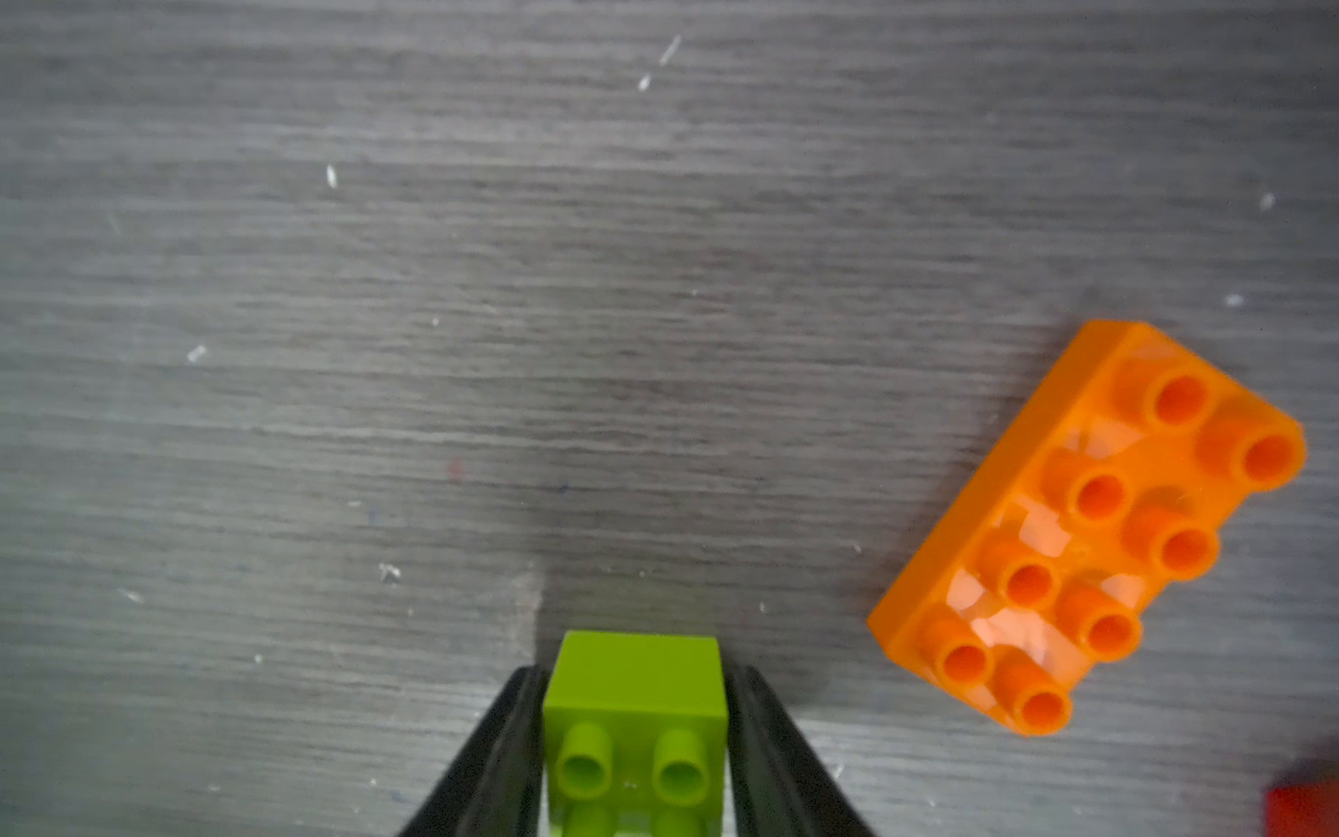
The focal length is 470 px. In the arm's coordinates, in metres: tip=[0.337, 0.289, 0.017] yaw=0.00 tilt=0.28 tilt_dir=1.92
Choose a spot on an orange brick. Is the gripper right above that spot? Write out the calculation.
Orange brick: at (1087, 529)
Spot straight below the gripper: (655, 688)
Offset right in the picture: about 0.071 m
Offset up in the picture: about 0.037 m
Picture right, in the arm's axes = (cos(yaw), sin(yaw)) = (cos(0.00), sin(0.00)) = (1.000, 0.000)
Picture up, in the arm's axes = (-sin(yaw), cos(yaw)) = (0.000, 1.000)
Move = offset right * picture right + offset up * picture up = 0.071 * (1.000, 0.000) + 0.037 * (0.000, 1.000) = (0.071, 0.037) m
New position = tip + move = (0.337, 0.289) + (0.071, 0.037) = (0.408, 0.326) m
Distance to move = sqrt(0.071^2 + 0.037^2) = 0.080 m
Lined up (within 0.02 m)? 0.080 >= 0.02, so no
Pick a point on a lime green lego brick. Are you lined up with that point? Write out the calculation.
Lime green lego brick: at (635, 696)
Spot straight below the gripper: (655, 688)
Offset right in the picture: about -0.002 m
Offset up in the picture: about 0.008 m
Picture right, in the arm's axes = (cos(yaw), sin(yaw)) = (cos(0.00), sin(0.00)) = (1.000, 0.000)
Picture up, in the arm's axes = (-sin(yaw), cos(yaw)) = (0.000, 1.000)
Move = offset right * picture right + offset up * picture up = -0.002 * (1.000, 0.000) + 0.008 * (0.000, 1.000) = (-0.002, 0.008) m
New position = tip + move = (0.337, 0.289) + (-0.002, 0.008) = (0.335, 0.297) m
Distance to move = sqrt((-0.002)^2 + 0.008^2) = 0.008 m
Lined up (within 0.02 m)? 0.008 < 0.02, so yes
